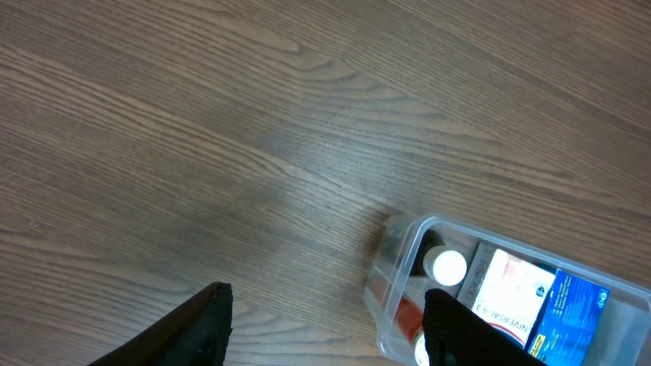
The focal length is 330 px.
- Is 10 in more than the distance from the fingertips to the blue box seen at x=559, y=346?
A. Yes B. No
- B.
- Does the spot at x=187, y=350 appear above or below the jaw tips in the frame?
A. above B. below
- B.
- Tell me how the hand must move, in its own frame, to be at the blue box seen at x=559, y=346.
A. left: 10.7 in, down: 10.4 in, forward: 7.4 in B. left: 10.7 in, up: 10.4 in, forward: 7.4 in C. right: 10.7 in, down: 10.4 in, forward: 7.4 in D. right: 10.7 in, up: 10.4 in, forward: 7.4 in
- C.
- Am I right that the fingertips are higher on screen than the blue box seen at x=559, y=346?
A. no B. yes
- B.
